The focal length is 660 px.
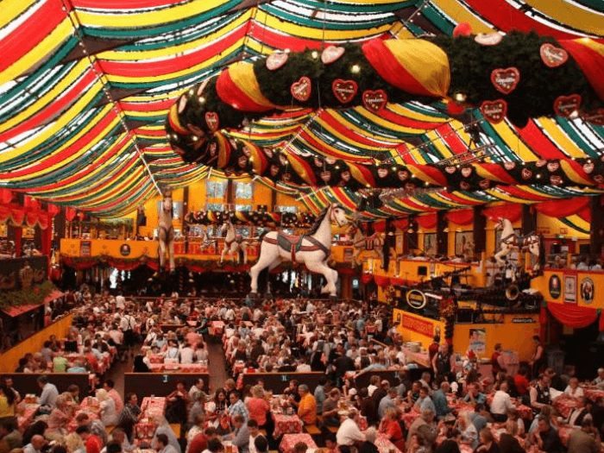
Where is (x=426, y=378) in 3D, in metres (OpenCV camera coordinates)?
(1.65, 2.00, 8.68)

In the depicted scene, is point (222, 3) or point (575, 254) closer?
point (222, 3)

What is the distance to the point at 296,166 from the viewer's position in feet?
20.7

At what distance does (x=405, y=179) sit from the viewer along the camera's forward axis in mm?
7605

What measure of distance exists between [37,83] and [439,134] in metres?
10.3

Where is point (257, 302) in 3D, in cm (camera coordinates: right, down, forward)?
(-143, 244, 2111)

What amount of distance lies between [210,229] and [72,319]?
16.1 meters

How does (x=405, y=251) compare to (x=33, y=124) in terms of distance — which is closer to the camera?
(x=33, y=124)

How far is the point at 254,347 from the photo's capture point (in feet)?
37.6

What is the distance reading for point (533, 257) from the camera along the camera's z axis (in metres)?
14.2

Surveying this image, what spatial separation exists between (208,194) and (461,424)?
29.6 m

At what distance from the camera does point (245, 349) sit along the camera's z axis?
11.8 m

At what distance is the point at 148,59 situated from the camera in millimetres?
9062

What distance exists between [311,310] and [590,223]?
789 centimetres

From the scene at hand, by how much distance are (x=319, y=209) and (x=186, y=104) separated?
26783 millimetres

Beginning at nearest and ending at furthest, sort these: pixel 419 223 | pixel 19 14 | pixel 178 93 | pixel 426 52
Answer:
pixel 426 52 < pixel 19 14 < pixel 178 93 < pixel 419 223

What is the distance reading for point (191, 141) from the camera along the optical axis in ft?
16.6

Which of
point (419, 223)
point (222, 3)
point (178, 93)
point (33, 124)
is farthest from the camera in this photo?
point (419, 223)

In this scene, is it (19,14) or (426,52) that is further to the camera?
(19,14)

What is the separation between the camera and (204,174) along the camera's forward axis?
31.7 metres

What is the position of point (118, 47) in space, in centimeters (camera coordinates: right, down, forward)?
(-217, -213, 779)

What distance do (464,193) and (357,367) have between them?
33.8 ft

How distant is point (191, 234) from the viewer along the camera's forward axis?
3189cm
